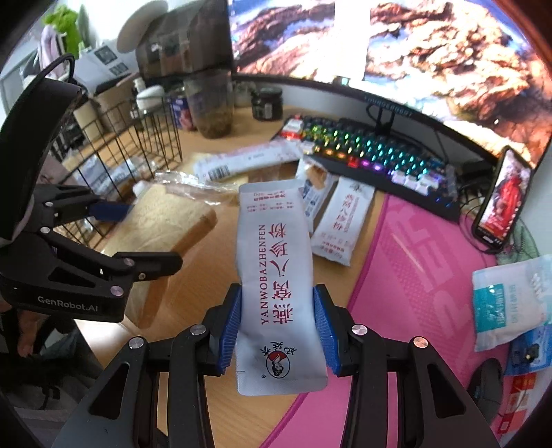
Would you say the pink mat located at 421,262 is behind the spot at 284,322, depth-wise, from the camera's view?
Yes
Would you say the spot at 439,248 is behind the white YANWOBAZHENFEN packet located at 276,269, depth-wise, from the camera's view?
Yes
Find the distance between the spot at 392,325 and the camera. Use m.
Somewhere near 0.164 m.
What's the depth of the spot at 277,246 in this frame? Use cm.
It's about 13.1 cm away.
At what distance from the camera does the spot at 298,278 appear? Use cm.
11.9 cm, roughly.
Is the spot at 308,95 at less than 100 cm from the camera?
Yes
